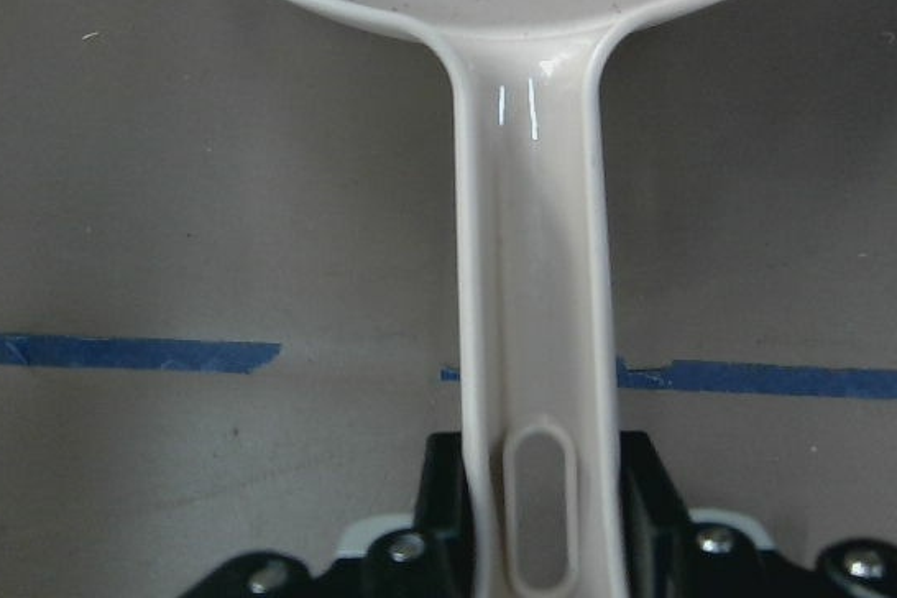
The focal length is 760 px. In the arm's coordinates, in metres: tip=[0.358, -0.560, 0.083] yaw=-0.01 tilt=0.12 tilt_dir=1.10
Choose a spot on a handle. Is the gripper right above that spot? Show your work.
Handle: at (539, 429)
Going straight down, the gripper lands at: (536, 478)
Gap right in the image ≈ -0.001 m
Gap up in the image ≈ 0.014 m
Image right, in the arm's axes = (cos(yaw), sin(yaw)) = (cos(-0.01), sin(-0.01)) = (1.000, -0.010)
Image up, in the arm's axes = (-sin(yaw), cos(yaw)) = (0.010, 1.000)
Move = gap right * image right + gap up * image up = -0.001 * (1.000, -0.010) + 0.014 * (0.010, 1.000) = (-0.001, 0.014) m
Target = tip + move = (0.358, -0.560) + (-0.001, 0.014) = (0.357, -0.546) m
Length of the move = sqrt((-0.001)^2 + 0.014^2) = 0.014 m
Lined up (within 0.02 m)? 0.014 < 0.02, so yes
